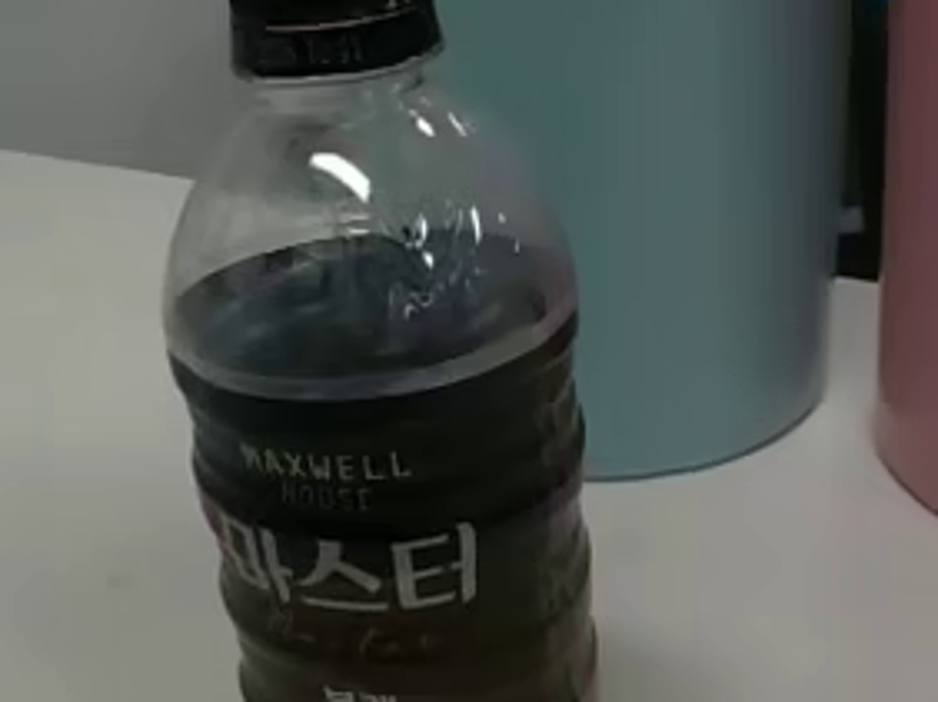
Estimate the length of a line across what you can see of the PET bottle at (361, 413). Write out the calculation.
Real size ≈ 6.3 cm
Endpoints: (192, 423), (580, 402)
Size in pixels = √((580 − 192)² + (423 − 402)²) = 389 px
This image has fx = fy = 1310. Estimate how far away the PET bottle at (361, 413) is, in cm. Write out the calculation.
Depth = focal length × real size / size in pixels = 1310 × 6.3 / 389 = 21.2 cm
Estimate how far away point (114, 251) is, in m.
0.599
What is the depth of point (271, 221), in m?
0.192
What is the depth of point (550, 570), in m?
0.220
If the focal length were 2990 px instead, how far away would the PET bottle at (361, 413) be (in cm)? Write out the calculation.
Depth = focal length × real size / size in pixels = 2990 × 6.3 / 389 = 48.4 cm
